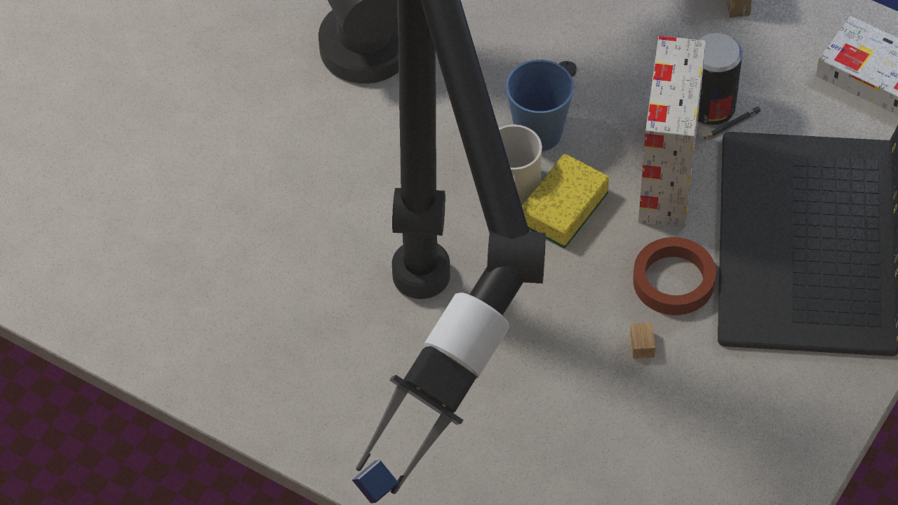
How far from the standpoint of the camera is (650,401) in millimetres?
3313

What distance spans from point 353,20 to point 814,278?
2.265 ft

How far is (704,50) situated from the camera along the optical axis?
132.97 inches

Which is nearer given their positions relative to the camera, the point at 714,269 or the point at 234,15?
the point at 714,269

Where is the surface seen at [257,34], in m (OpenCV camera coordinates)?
(-0.264, -0.301, 3.657)

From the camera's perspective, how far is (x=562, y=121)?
3.494 m

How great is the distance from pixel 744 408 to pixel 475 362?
1.804ft

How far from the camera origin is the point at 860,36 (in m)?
3.593

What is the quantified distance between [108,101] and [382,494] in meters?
0.957

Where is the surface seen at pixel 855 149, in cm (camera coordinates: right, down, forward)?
(53.8, -13.7, 351.7)

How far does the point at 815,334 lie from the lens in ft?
10.998

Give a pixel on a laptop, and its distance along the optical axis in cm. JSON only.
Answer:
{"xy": [809, 243], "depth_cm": 343.0}

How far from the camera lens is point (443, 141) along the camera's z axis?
11.641 feet

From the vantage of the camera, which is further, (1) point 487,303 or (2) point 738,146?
(2) point 738,146

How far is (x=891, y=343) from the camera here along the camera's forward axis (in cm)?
334.3

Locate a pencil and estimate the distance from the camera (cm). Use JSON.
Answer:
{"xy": [733, 122], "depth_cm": 355.0}

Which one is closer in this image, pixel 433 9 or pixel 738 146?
pixel 433 9

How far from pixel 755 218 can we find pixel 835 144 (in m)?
0.164

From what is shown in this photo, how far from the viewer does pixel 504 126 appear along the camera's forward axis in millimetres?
3460
